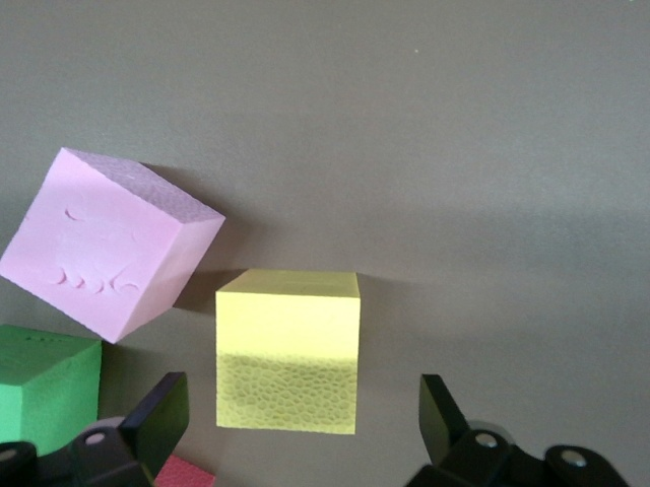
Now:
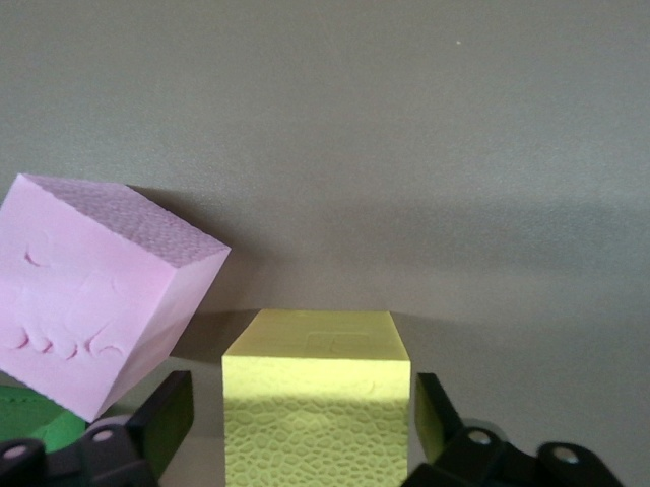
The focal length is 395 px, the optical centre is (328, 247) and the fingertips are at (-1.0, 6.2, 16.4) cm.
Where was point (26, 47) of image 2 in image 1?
[58, 45]
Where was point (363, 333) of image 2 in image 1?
[329, 283]
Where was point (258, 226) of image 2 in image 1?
[248, 199]
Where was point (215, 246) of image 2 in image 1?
[213, 214]
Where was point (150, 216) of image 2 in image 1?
[160, 187]
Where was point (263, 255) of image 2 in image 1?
[252, 223]
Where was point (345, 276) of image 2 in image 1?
[320, 242]
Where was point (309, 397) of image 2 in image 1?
[282, 328]
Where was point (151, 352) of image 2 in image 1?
[160, 295]
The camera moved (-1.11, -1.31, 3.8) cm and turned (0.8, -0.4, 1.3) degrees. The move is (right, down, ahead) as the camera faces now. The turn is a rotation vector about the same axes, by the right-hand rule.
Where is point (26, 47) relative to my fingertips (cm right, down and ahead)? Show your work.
Same point in image 1: (58, 45)
Lens distortion: small
Corrected for the turn = (58, 45) rotated by (-0.8, 0.4, -1.3) degrees = (59, 59)
Shift in x = 59 − 26 = 33 px
Pixels from centre = 59 − 328 = -269 px
Depth = (focal length × move right − pixels from centre × move ahead) / shift = (395 × (-1.11) − (-269) × 3.8) / 33 = (-438.45 − (-1022.2)) / 33 = 583.75 / 33 = 17.7 cm
Right of the camera = (x − centre x) × depth / focal length = (26 − 328) × 17.7 / 395 = -13.5 cm
Down from the camera = (y − centre y) × depth / focal length = (47 − 247) × 17.7 / 395 = -9.0 cm
From the fingertips = (right, down, depth) − fingertips = (-13.5, -9.0, 17.7) − (-1.0, 6.2, 16.4) = (-12.5, -15.2, 1.3) cm
Would closing now pinch that exact spot? no
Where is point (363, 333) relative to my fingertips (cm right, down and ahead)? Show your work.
Same point in image 1: (329, 283)
Lens distortion: small
Corrected for the turn = (329, 283) rotated by (-0.8, 0.4, -1.3) degrees = (333, 289)
Shift in y = 289 − 333 = -44 px
Pixels from centre = 289 − 247 = 42 px
Depth = (focal length × move down − pixels from centre × move ahead) / shift = (395 × (-1.31) − 42 × 3.8) / (-44) = (-517.45 − 159.6) / (-44) = -677.05 / (-44) = 15.4 cm
Right of the camera = (x − centre x) × depth / focal length = (363 − 328) × 15.4 / 395 = 1.4 cm
Down from the camera = (y − centre y) × depth / focal length = (333 − 247) × 15.4 / 395 = 3.4 cm
From the fingertips = (right, down, depth) − fingertips = (1.4, 3.4, 15.4) − (-1.0, 6.2, 16.4) = (2.4, -2.8, -1.0) cm
Would closing now pinch that exact spot? no
